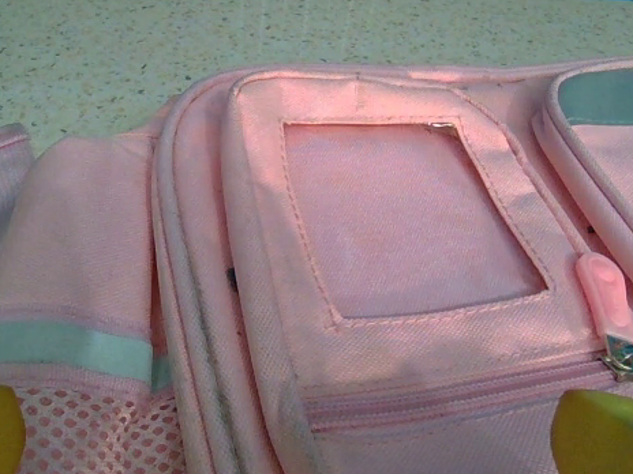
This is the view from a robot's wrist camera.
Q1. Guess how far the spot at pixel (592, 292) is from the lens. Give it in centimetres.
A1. It's about 15.9 centimetres away.

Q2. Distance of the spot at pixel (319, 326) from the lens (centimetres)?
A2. Roughly 13.3 centimetres from the viewpoint.

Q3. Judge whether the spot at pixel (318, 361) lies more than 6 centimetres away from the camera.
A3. Yes.

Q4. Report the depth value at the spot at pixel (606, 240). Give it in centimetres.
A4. Maybe 17.8 centimetres.

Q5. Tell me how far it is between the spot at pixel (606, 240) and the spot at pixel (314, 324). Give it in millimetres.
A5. It comes to 107 millimetres.

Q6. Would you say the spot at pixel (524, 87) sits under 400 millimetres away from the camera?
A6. Yes.

